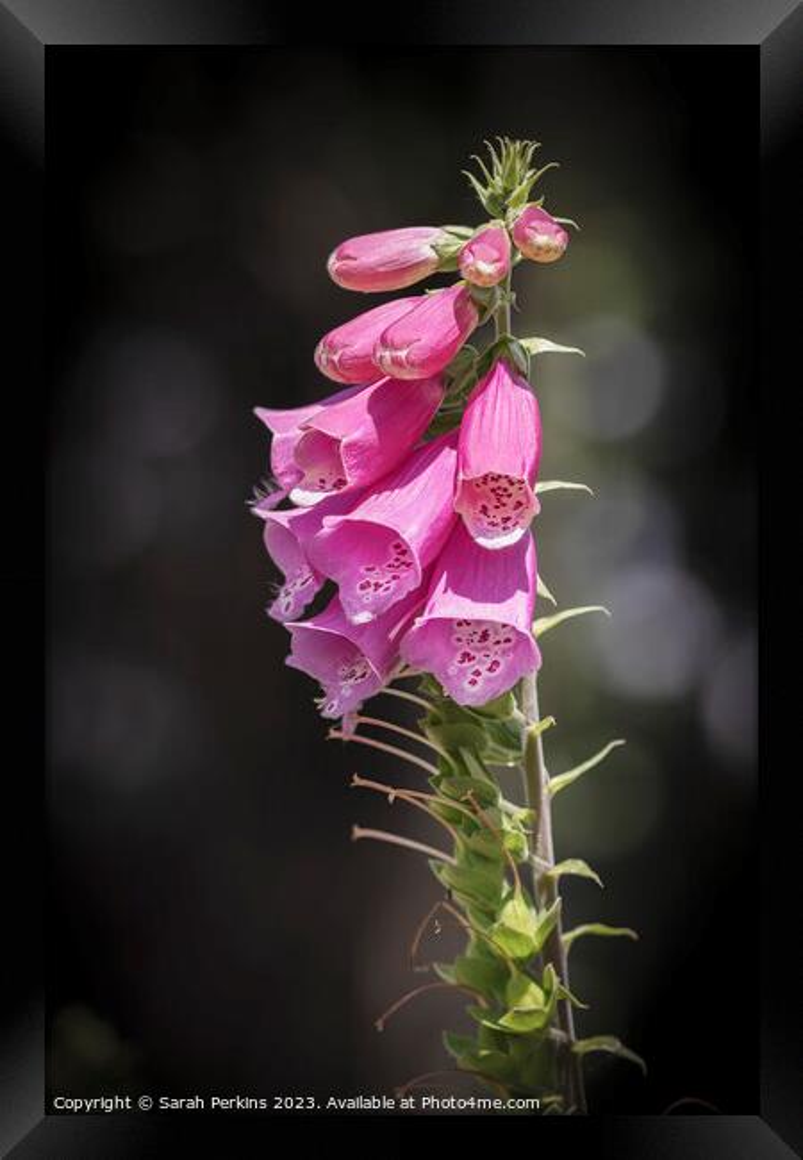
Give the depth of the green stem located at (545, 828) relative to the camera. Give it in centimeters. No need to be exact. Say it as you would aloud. forty-four centimetres
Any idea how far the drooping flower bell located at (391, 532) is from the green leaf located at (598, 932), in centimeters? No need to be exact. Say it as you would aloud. twelve centimetres
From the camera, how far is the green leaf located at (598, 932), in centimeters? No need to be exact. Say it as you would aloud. forty-eight centimetres
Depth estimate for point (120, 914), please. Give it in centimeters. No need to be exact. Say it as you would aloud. fifty-two centimetres
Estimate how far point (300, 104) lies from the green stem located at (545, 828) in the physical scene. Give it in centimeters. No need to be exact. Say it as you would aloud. twenty centimetres
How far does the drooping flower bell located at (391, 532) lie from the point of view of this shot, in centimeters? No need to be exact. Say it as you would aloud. forty-three centimetres
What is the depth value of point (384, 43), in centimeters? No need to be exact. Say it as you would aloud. fifty centimetres
